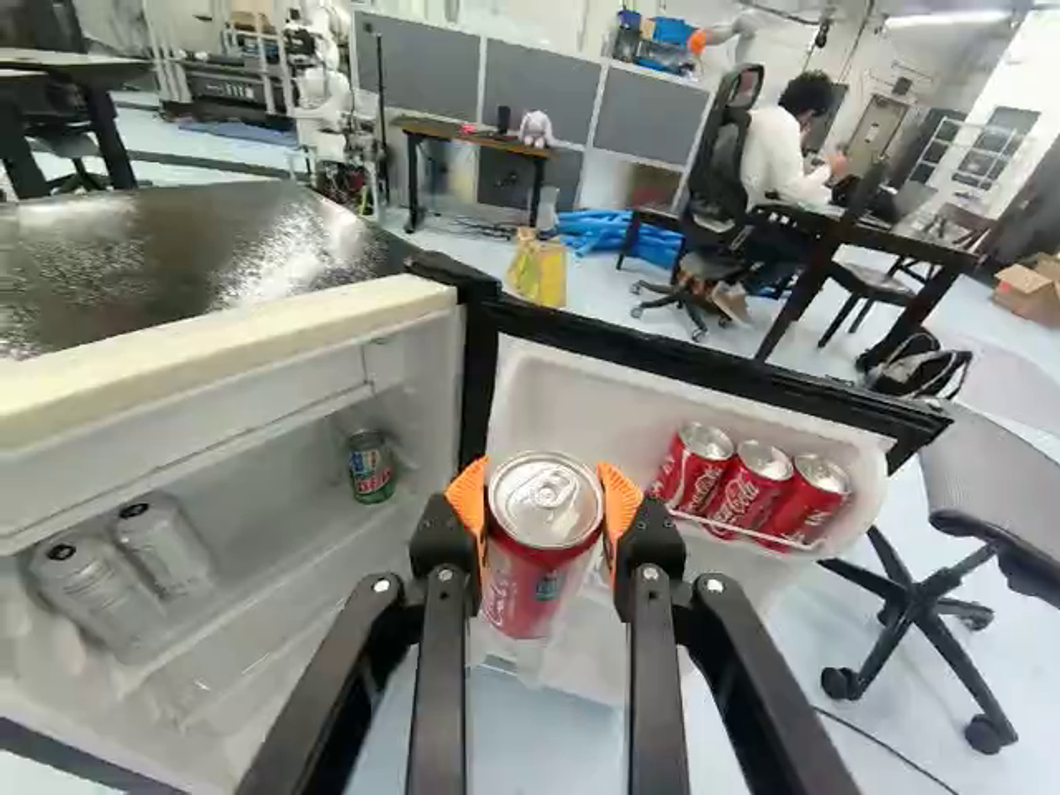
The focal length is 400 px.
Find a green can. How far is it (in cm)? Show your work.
Pixel: (370, 464)
Edges: (348, 469), (395, 464)
Span in the image = sqrt((395 - 348)**2 + (469 - 464)**2) = 47 px
Real span ~ 6.7 cm
Distance from the camera = focal length * real span / span in the image = 400 * 6.7 / 47 = 57.0 cm
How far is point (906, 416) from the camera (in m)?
0.361
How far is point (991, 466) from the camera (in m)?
0.817
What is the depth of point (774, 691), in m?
0.092
